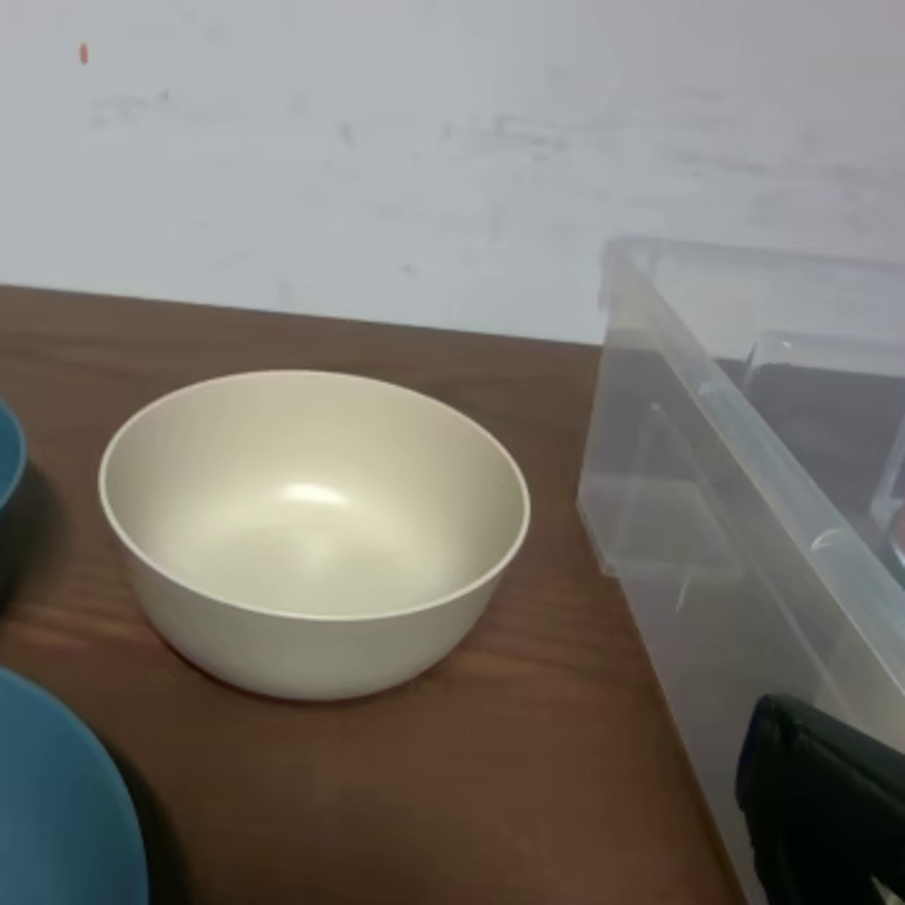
Question: Sliding the cream bowl at <315, 501> straight sideways out of the frame, which way is the shorter trip, left or right?
Answer: Left.

Question: If you stood in front of the camera looking at it, would the cream bowl at <315, 501> be on your right?
Answer: Yes.

